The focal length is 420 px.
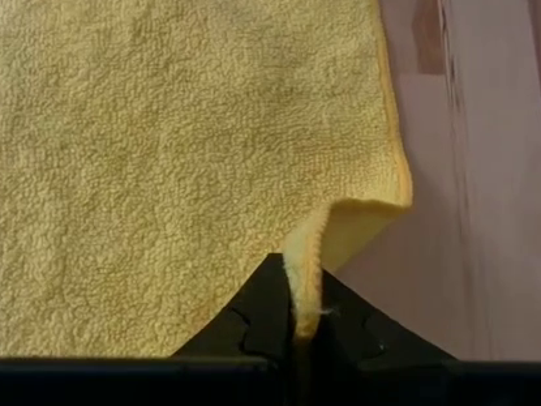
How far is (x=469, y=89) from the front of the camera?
0.187 m

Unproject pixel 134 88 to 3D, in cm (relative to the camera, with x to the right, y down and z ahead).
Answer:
(-5.2, -4.4, 16.0)

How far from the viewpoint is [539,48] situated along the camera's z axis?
0.641ft

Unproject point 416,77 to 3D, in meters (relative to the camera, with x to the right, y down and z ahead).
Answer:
(0.063, -0.054, 0.184)

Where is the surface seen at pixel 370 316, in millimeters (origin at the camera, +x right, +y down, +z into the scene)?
(17, 19, 72)

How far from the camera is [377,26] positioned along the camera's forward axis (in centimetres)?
18.5

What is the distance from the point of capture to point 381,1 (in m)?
0.189

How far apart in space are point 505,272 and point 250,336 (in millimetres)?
145

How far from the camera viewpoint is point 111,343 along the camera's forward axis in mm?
141

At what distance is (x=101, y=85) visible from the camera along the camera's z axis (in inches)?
6.20

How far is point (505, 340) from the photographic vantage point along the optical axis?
166mm

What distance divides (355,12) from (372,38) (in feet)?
0.046

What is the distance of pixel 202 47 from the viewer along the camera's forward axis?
0.549 feet

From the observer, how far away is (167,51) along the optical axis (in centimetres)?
16.5

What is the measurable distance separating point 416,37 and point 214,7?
89mm

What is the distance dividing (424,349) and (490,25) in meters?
0.185

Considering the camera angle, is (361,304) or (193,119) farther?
(193,119)

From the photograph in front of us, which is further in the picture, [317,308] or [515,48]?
[515,48]

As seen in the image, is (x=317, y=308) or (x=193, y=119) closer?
(x=317, y=308)

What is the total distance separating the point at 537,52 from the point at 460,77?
0.135 feet

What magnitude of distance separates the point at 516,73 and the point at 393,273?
0.109 metres
